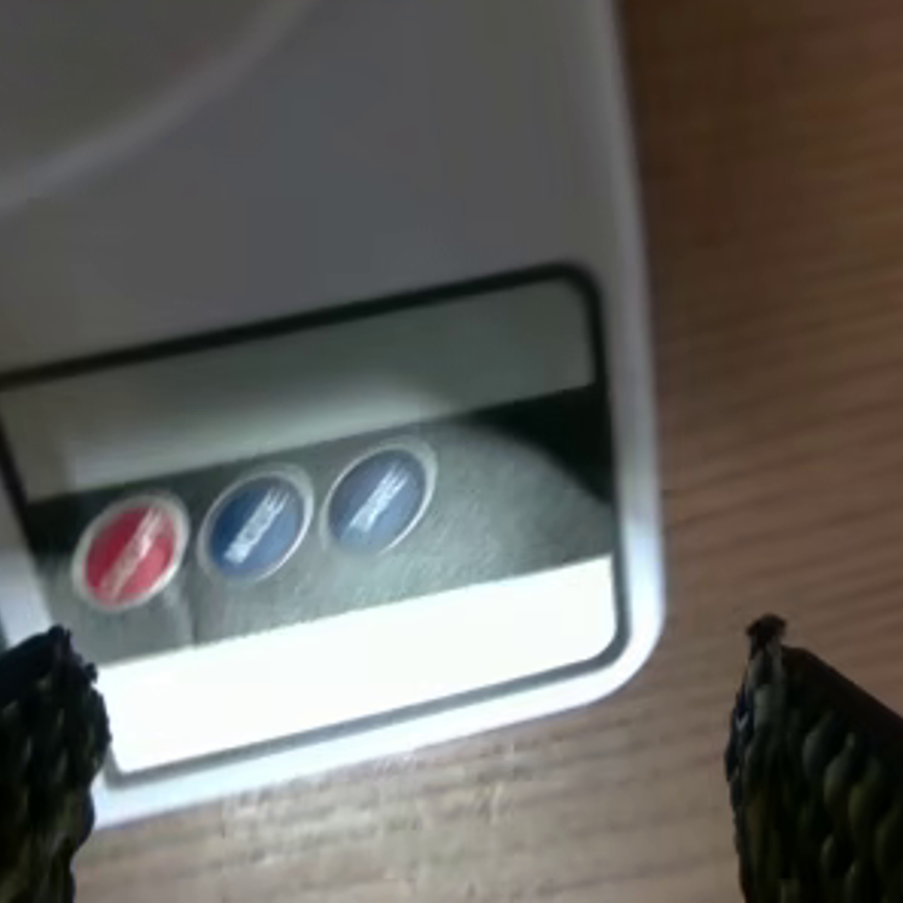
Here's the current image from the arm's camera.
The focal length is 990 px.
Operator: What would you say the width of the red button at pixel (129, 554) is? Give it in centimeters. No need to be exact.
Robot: about 1 centimeter
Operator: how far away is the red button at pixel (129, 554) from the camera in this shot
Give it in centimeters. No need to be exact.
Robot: about 11 centimeters
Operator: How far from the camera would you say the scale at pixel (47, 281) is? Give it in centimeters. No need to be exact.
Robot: about 10 centimeters
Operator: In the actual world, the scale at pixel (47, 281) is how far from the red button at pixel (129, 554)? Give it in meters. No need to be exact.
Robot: about 0.03 meters
